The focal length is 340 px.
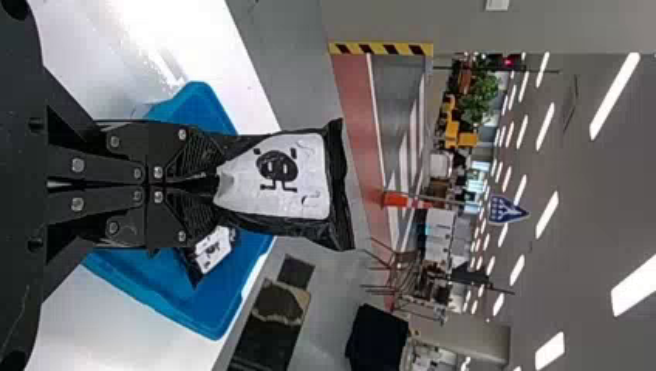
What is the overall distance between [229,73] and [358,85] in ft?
9.959

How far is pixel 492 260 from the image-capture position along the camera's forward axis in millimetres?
8325

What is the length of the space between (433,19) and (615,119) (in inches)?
125.23

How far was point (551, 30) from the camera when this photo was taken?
1980 mm

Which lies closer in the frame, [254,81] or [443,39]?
[254,81]

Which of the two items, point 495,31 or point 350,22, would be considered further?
point 350,22

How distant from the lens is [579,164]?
4.677 metres

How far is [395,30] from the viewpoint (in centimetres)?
231.6

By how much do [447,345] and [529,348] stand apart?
68.34 inches

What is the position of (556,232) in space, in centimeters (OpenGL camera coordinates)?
(350.5, -74.7, -510.8)

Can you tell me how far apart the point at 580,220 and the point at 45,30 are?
213.28 inches

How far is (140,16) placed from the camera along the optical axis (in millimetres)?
392

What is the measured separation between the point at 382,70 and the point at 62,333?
4205mm

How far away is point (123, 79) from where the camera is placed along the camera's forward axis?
38.6cm

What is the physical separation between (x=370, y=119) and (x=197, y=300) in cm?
367.5

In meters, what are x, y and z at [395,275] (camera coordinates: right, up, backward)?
(1.138, -1.563, -5.688)

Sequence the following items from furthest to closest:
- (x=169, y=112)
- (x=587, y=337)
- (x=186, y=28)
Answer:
1. (x=587, y=337)
2. (x=186, y=28)
3. (x=169, y=112)

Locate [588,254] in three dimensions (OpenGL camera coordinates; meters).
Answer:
(3.148, -0.850, -4.009)

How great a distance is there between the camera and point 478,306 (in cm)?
806.7

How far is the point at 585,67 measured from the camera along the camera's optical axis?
196.98 inches

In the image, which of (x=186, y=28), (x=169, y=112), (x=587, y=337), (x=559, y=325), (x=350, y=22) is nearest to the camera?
(x=169, y=112)

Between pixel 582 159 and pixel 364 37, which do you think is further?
pixel 582 159

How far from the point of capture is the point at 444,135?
944.6cm
